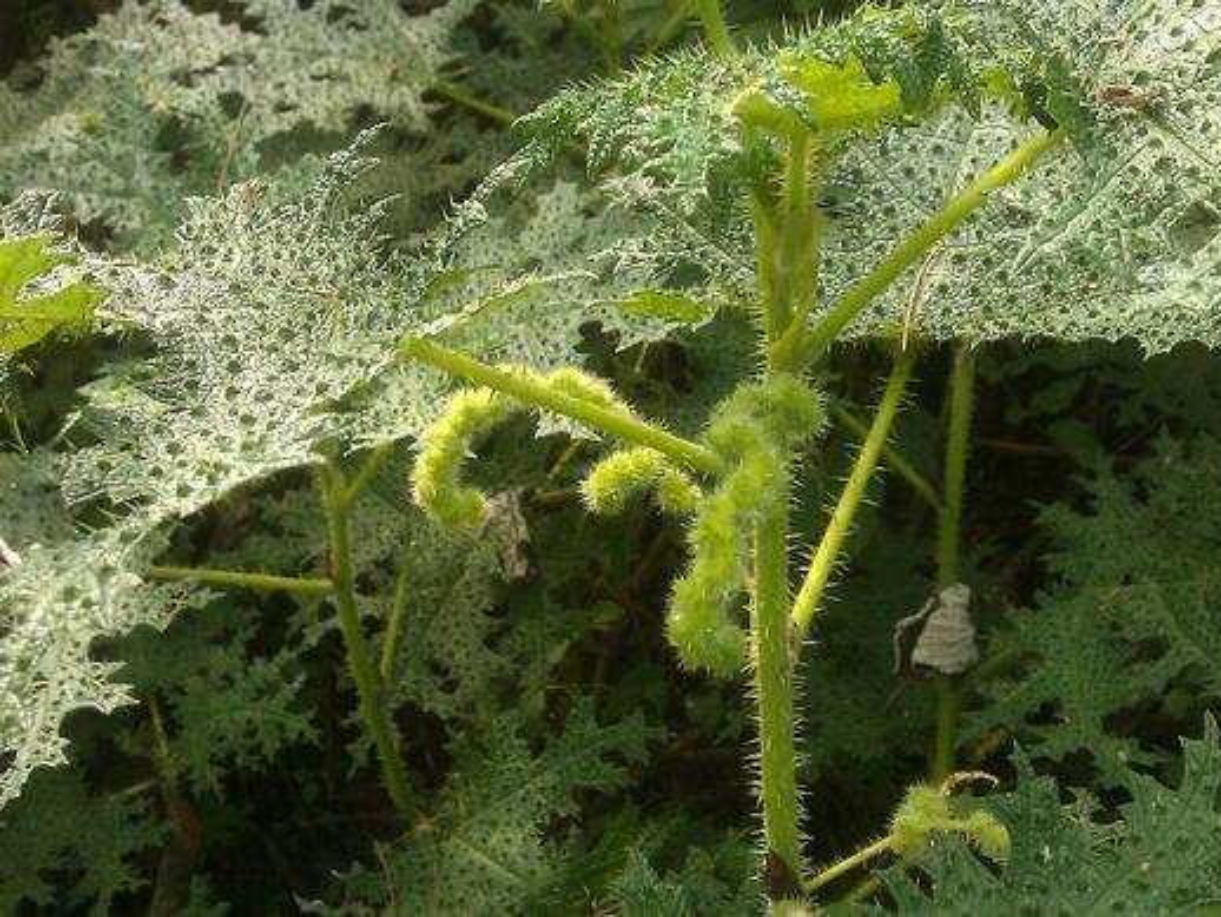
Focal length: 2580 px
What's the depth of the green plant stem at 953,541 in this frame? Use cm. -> I'd estimate 109.7 centimeters.
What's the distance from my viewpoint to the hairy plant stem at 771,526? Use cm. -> Maybe 81.5 centimeters.
